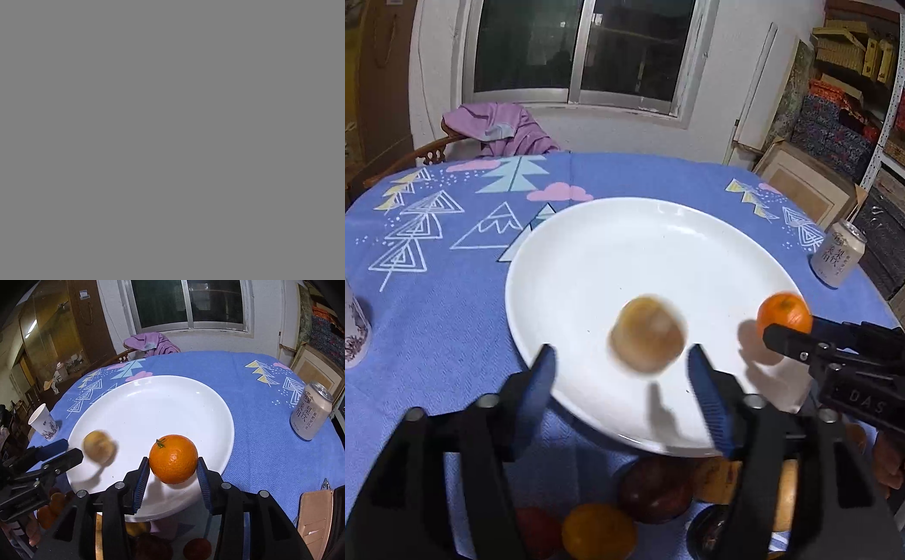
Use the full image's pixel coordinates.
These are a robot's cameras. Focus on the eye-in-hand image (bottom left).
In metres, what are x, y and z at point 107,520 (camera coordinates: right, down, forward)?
(-0.032, 0.046, 0.047)

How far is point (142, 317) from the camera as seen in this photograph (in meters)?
0.98

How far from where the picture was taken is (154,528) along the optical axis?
11.3 cm

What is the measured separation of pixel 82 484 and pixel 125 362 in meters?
0.46

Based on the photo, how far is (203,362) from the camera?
0.34 meters

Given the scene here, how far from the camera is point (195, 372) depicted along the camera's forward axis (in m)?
0.31

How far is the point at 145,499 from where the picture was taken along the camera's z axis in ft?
0.42

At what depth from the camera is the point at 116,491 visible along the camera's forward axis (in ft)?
0.23

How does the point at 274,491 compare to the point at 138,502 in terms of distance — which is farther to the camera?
the point at 274,491

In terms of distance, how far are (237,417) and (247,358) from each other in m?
0.28

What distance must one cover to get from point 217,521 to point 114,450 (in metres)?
0.17

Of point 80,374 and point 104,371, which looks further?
point 80,374

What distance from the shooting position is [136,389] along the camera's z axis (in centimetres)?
25.6

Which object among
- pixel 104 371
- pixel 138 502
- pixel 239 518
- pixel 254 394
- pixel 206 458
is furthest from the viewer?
pixel 104 371

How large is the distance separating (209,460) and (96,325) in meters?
1.37

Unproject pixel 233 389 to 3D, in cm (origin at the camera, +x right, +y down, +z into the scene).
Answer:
(12.7, -7.8, 25.0)

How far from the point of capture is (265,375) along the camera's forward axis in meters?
0.27
